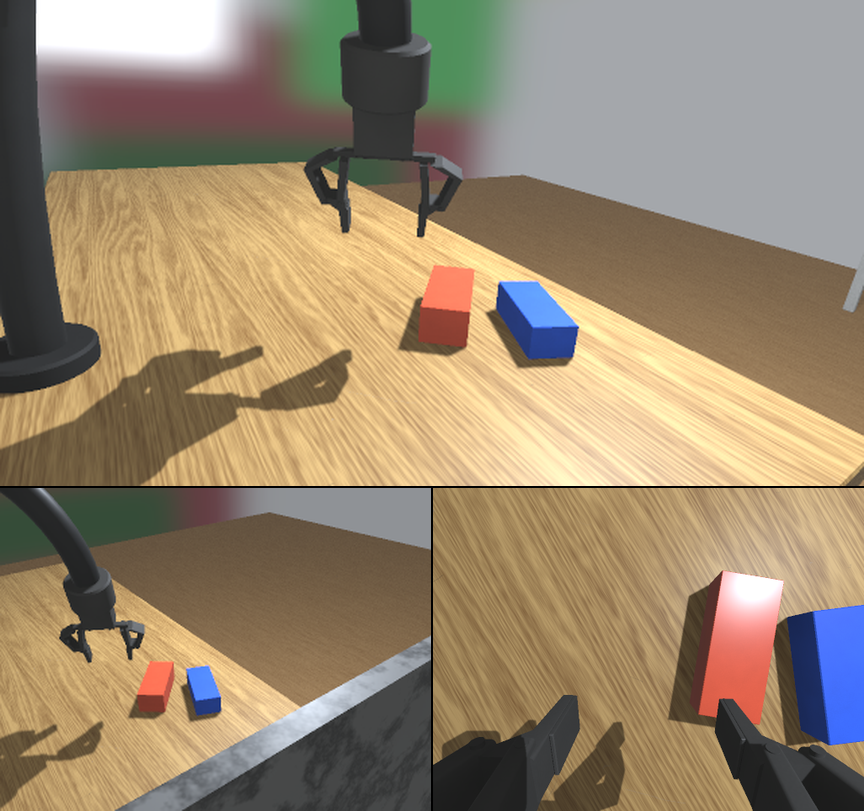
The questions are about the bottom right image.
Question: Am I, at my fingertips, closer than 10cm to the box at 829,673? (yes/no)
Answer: no

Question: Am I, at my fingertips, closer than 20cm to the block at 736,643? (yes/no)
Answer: yes

